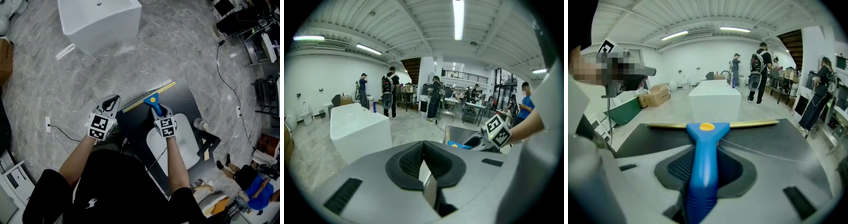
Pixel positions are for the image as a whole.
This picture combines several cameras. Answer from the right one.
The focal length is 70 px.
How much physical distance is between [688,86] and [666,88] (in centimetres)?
156.7

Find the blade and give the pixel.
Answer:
(748, 124)

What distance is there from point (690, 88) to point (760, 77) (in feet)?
10.755

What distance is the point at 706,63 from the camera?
3229 millimetres

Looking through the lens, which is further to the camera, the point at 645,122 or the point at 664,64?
the point at 664,64

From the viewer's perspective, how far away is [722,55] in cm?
295.0

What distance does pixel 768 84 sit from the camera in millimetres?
2334

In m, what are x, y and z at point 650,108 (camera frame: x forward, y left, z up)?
(2.059, 2.042, 0.121)

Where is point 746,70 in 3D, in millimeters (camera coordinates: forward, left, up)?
(3235, -2133, 2258)

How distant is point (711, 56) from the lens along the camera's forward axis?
9.871 ft

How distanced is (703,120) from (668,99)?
7.015ft

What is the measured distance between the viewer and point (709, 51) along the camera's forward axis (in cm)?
286.6

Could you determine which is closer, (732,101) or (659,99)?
(732,101)

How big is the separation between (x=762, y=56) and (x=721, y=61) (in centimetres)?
256.5

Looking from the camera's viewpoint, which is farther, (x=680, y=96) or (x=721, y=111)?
(x=680, y=96)

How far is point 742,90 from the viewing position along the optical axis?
9.064 feet

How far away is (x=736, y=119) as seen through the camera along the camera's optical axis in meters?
1.052

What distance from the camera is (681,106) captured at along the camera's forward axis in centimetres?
195.2
